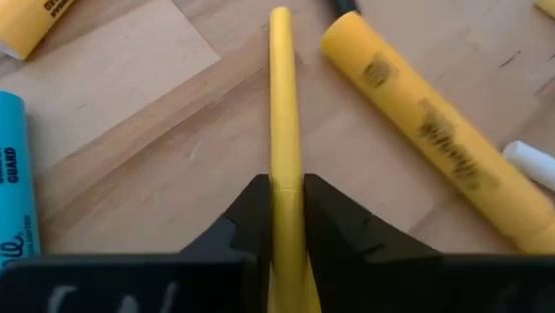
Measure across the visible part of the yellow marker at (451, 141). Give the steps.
Real span ≈ 1.8 cm
Edge pixels: (431, 162), (469, 123)
Span in pixels = √((469 − 431)² + (162 − 123)²) = 54 px
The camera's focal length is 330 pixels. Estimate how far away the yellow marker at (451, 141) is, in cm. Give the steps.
Depth = focal length × real span / span in pixels = 330 × 1.8 / 54 = 11.0 cm
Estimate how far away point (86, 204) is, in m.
0.11
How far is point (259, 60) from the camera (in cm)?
13.0
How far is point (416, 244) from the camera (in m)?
0.06
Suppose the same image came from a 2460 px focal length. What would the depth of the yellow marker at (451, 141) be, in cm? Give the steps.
Depth = focal length × real span / span in pixels = 2460 × 1.8 / 54 = 82.0 cm
